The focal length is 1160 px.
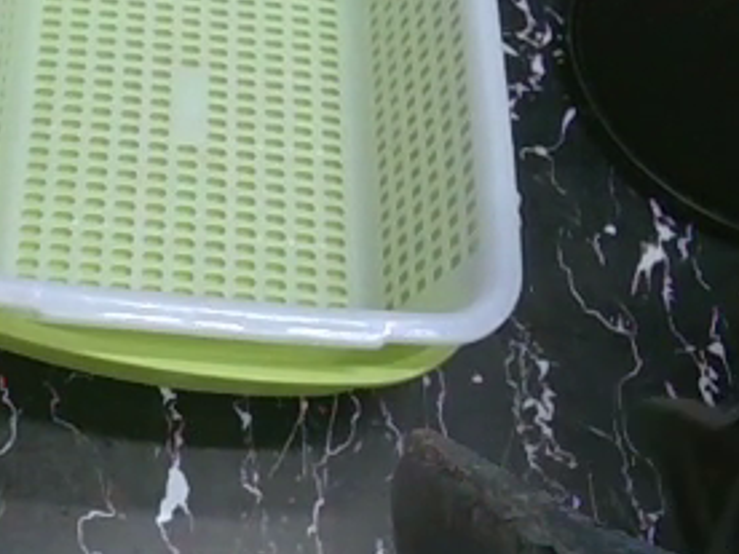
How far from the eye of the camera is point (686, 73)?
65.4 cm

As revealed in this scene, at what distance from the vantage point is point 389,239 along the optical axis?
603 mm

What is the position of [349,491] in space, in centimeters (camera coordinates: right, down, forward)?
(-1.1, 10.3, 57.0)

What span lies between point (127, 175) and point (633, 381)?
28.2cm

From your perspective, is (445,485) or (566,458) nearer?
(445,485)

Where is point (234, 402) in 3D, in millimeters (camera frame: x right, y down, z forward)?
(-67, 62, 574)

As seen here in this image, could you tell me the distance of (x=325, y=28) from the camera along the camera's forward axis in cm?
68.0

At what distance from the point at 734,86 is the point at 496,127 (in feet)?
0.497

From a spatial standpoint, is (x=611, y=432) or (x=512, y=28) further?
(x=512, y=28)

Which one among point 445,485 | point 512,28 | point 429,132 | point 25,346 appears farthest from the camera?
point 512,28

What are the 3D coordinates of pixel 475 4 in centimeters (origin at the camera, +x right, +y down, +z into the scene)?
(4.7, -13.0, 58.3)

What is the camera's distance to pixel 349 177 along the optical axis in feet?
2.091

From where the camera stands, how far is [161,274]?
1.905 feet

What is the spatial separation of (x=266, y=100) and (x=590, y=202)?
0.617 feet

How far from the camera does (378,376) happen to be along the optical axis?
1.673ft

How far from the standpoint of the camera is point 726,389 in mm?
658

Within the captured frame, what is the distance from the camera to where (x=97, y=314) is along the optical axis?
455 mm

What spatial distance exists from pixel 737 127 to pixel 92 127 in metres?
0.331

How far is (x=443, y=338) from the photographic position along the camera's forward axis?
49.4 centimetres

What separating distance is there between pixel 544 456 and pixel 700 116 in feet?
0.649

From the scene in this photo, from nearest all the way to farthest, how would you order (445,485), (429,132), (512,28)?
(445,485), (429,132), (512,28)

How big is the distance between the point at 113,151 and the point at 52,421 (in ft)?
0.499
